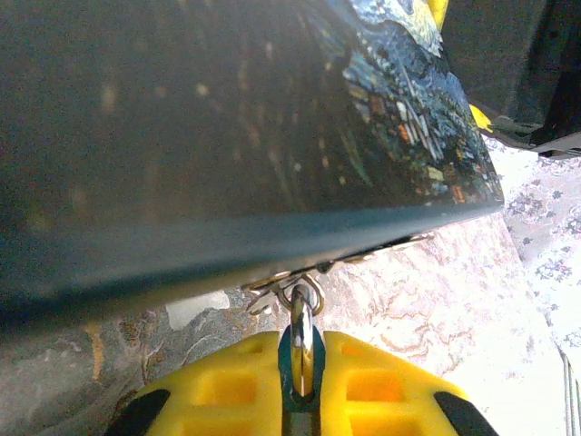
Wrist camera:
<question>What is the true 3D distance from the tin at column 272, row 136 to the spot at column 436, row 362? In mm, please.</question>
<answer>202 mm</answer>
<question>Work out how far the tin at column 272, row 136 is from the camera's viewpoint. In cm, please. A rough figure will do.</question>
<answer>5 cm</answer>
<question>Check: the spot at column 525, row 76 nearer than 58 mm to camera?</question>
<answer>nope</answer>
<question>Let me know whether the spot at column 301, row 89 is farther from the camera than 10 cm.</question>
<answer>nope</answer>
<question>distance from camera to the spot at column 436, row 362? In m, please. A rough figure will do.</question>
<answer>0.21 m</answer>
